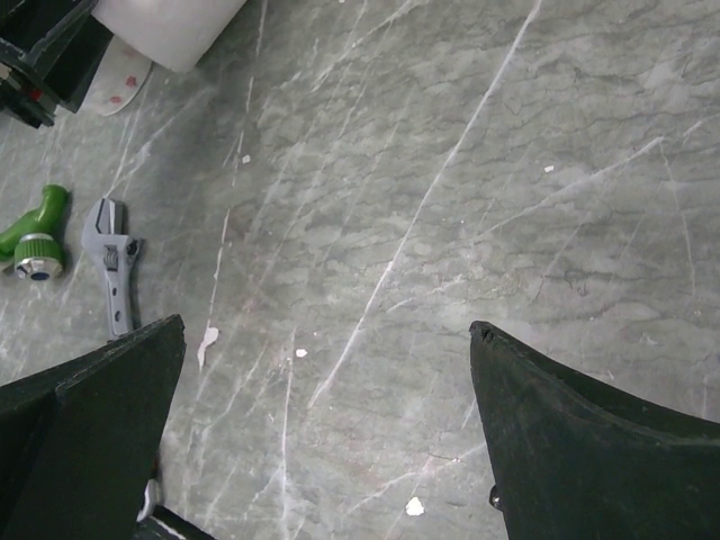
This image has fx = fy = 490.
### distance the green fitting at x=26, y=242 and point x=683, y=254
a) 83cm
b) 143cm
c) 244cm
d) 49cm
d)

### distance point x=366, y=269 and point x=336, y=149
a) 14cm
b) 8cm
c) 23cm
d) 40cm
b)

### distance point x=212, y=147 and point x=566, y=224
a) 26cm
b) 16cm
a)

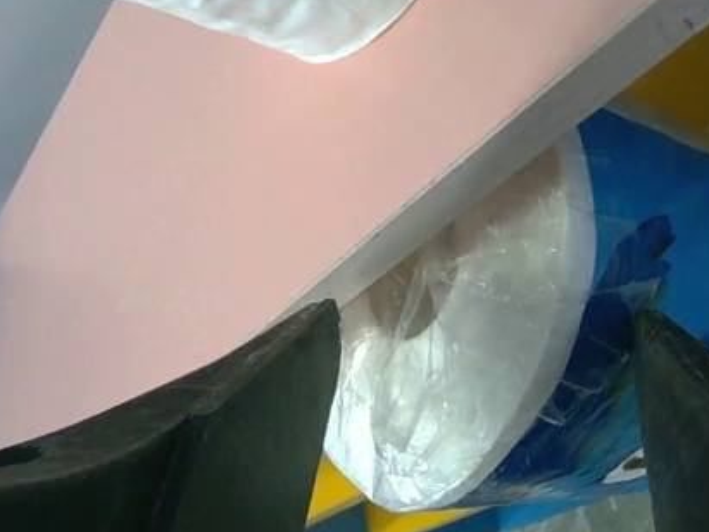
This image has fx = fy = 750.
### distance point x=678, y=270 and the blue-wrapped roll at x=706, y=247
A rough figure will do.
1cm

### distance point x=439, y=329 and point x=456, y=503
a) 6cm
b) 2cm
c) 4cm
c)

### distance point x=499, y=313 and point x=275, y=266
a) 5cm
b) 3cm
a)

